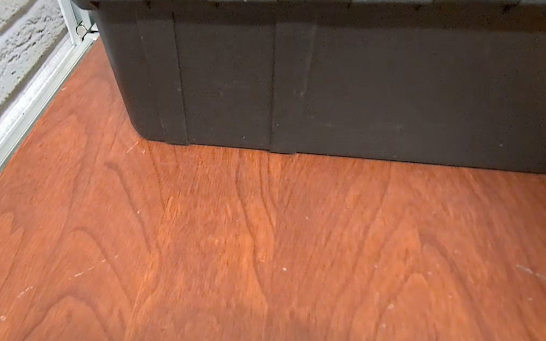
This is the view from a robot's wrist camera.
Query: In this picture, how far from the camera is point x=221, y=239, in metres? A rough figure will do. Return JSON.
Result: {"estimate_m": 0.20}
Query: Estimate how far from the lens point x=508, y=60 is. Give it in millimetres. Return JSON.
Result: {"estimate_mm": 182}
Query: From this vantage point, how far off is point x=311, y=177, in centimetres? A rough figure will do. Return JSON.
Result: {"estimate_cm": 23}
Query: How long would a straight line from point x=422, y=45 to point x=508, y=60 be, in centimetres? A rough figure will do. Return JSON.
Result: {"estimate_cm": 4}
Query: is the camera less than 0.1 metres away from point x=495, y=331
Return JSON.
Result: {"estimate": false}
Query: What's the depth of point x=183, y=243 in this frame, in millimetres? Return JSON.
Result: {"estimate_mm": 197}
